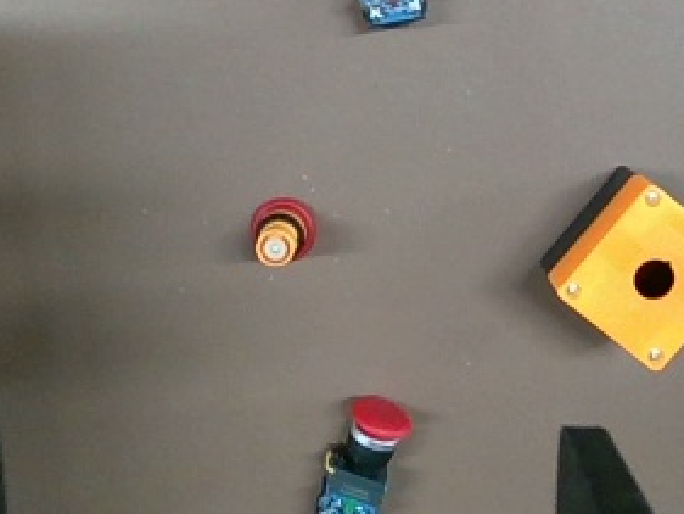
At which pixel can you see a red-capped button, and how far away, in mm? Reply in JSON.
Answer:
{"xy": [359, 464], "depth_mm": 573}

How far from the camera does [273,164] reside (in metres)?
0.555

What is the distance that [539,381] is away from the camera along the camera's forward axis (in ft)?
1.911

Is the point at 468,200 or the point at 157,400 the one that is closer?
the point at 468,200

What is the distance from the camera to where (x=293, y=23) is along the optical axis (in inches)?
20.98

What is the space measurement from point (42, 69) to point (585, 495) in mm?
483

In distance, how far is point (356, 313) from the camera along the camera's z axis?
22.68 inches

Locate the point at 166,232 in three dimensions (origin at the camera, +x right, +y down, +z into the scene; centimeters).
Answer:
(-10.4, -1.5, 56.9)

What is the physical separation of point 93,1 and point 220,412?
0.259 metres

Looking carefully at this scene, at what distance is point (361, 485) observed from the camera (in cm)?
57.4

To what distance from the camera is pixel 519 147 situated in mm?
546

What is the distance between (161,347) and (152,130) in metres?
0.133

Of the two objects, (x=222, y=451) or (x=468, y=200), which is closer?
(x=468, y=200)

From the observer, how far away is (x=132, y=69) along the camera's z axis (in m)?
0.544

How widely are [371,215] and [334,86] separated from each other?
3.12 inches

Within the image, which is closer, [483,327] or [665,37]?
[665,37]

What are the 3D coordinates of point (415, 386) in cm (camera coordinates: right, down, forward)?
(4.5, 7.7, 58.7)

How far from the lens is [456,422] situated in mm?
592
